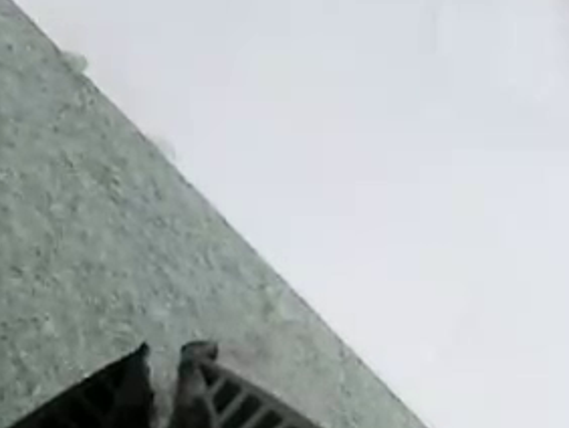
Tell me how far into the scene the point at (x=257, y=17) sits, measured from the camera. 43.9 cm
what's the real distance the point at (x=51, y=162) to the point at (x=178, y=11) 10.8 cm
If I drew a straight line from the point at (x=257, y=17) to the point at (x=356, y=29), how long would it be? 4.7 cm
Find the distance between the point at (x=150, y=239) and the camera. 40.9 cm
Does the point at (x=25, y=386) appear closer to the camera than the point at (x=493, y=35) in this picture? Yes
